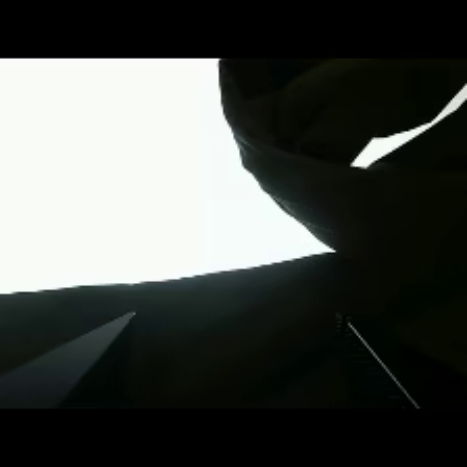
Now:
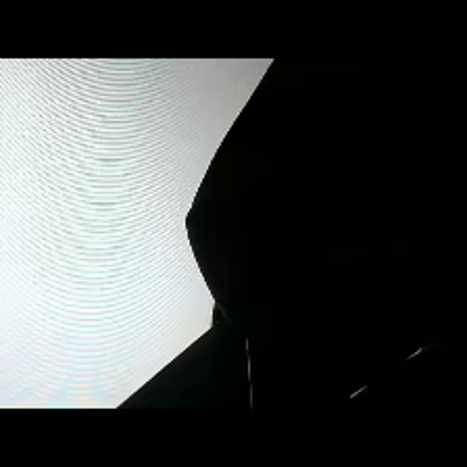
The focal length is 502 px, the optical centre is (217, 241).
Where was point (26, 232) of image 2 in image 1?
[205, 80]
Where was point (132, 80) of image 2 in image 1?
out of view
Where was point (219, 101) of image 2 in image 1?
out of view
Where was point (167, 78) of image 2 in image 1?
out of view
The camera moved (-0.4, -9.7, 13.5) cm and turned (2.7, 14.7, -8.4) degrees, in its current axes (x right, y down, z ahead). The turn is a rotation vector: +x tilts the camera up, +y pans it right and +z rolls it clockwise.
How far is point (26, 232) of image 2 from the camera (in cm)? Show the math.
Same point in image 1: (205, 80)
Lens distortion: small
With the camera's turn undone = (205, 80) rotated by (-2.7, -14.7, 8.4) degrees = (97, 91)
Shift in y = 91 − 232 = -141 px
Pixels from centre = 91 − 241 = -150 px
Depth = (focal length × move down − pixels from centre × move ahead) / shift = (502 × (-9.7) − (-150) × 13.5) / (-141) = (-4869.4 − (-2025)) / (-141) = -2844.4 / (-141) = 20.2 cm
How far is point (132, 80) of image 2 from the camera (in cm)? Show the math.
Same point in image 1: out of view, so can't triangulate
Depth ≈ 21.4 cm
